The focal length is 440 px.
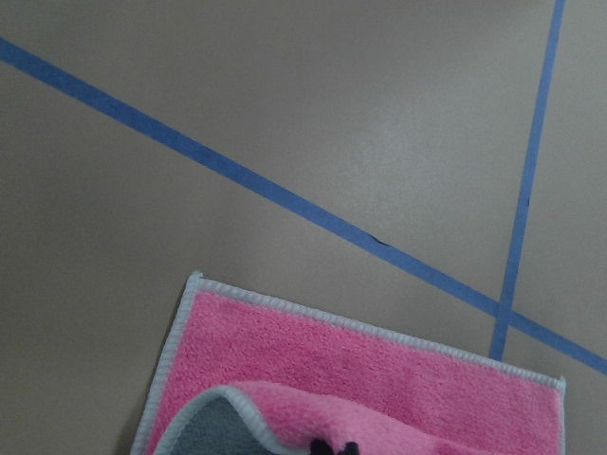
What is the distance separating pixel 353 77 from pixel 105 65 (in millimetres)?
141

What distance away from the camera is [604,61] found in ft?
1.216

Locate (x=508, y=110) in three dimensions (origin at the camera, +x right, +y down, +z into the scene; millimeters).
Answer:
(148, -86, 316)

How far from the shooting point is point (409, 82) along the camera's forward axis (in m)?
0.289

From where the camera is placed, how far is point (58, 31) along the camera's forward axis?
21.6 cm

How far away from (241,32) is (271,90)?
0.038 m

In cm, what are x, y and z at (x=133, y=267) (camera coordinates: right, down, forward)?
(-7.9, 1.8, 20.5)

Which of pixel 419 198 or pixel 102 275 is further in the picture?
pixel 419 198

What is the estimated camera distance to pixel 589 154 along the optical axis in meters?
0.337

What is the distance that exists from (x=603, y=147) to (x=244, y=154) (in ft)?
0.952

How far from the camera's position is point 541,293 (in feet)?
0.947

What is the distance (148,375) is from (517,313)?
0.722 ft

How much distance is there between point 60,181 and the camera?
0.662ft

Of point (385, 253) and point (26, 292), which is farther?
point (385, 253)

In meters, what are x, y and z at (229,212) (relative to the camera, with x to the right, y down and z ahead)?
(-0.038, -0.009, 0.227)

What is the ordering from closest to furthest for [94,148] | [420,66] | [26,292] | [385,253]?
1. [26,292]
2. [94,148]
3. [385,253]
4. [420,66]

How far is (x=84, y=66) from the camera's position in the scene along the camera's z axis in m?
0.217

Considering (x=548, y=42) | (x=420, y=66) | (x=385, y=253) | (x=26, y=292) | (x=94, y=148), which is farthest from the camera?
(x=548, y=42)

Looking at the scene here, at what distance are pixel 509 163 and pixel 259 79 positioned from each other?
7.13 inches

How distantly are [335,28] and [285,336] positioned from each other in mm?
191

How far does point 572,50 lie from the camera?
0.358 meters

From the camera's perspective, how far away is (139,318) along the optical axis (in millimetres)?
202

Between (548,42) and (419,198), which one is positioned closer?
(419,198)
